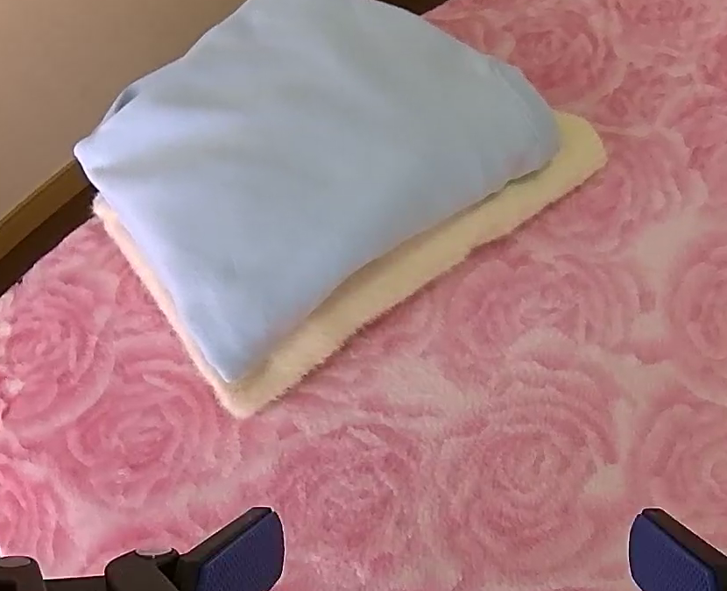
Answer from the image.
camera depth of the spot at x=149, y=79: 45.1 centimetres
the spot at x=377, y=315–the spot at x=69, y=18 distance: 105.6 centimetres
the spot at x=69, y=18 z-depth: 110.0 centimetres
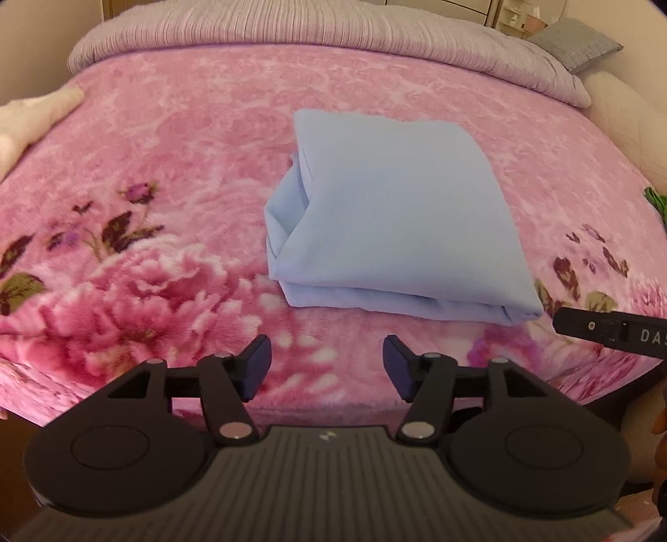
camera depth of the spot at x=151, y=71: 57.5 centimetres
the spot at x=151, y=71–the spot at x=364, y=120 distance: 63.5 centimetres
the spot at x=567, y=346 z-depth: 22.9 centimetres
